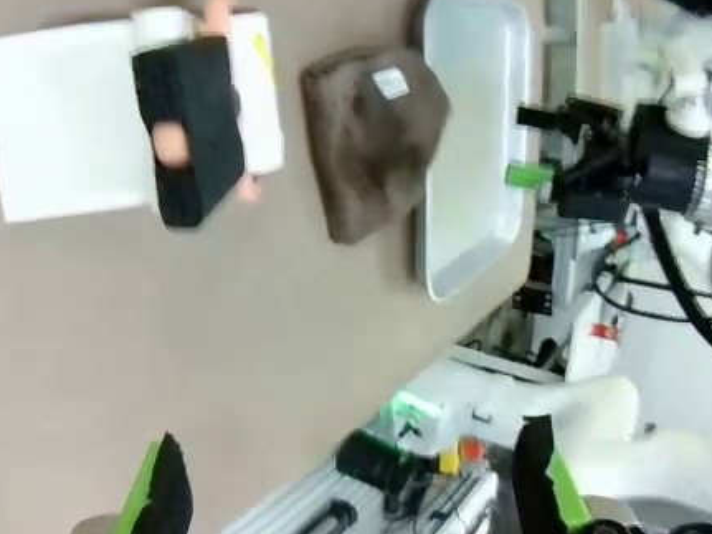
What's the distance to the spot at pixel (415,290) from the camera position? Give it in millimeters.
about 708 mm

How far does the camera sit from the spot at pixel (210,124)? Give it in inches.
about 10.8 in

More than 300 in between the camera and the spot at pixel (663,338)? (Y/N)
N

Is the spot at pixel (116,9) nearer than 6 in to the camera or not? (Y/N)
N

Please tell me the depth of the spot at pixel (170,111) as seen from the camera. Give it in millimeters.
about 234 mm

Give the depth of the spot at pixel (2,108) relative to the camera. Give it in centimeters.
about 27.4 cm

